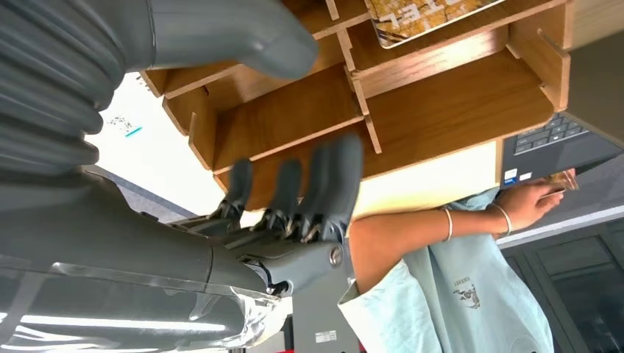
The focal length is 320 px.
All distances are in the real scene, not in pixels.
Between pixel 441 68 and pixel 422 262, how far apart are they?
0.38m

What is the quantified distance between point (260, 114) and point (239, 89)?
23 mm

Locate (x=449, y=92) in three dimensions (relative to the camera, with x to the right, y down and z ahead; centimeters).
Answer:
(8.6, -5.5, 19.6)

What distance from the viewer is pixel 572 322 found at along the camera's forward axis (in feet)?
9.13

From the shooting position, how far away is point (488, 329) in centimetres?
48.5

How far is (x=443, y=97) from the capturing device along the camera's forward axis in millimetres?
196

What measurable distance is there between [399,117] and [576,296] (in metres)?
3.74

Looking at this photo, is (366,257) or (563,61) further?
(366,257)

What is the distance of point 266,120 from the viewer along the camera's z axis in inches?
7.98

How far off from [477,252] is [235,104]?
51.6cm

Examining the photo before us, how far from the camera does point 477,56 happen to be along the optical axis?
19.9cm

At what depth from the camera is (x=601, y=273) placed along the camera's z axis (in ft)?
9.54

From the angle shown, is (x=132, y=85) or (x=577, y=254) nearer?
(x=132, y=85)

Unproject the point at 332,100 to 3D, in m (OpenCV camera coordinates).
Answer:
(0.013, -0.048, 0.191)

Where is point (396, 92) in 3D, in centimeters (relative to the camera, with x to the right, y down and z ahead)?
(5.7, -5.9, 21.0)

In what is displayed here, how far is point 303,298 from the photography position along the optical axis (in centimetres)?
104.6

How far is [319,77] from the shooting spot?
206mm

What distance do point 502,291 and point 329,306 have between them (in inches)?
23.71

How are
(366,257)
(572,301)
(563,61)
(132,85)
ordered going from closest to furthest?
(563,61) → (132,85) → (366,257) → (572,301)

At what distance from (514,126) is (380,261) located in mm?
351

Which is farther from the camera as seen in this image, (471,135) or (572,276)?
(572,276)

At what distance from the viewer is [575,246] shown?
9.988 ft

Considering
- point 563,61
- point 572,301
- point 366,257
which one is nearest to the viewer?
point 563,61
